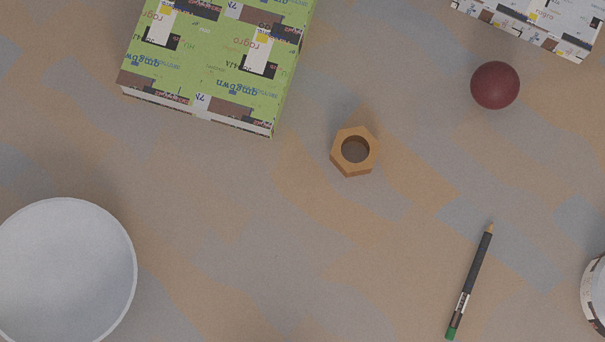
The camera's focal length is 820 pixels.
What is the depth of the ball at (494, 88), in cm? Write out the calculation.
True span ≈ 4.1 cm
Opposite edges: (494, 60), (494, 109)
Span in pixels = 109 - 60 = 49 px
Distance from the camera = focal length × true span / span in pixels = 820 × 4.1 / 49 = 68.6 cm
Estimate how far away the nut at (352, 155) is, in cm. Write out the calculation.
True span ≈ 4.7 cm
Opposite edges: (345, 177), (363, 125)
Span in pixels = √((363 - 345)² + (177 - 125)²) = 55 px
Distance from the camera = focal length × true span / span in pixels = 820 × 4.7 / 55 = 70.1 cm
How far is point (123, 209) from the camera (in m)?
0.713
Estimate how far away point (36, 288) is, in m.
0.693
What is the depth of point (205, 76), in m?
0.707
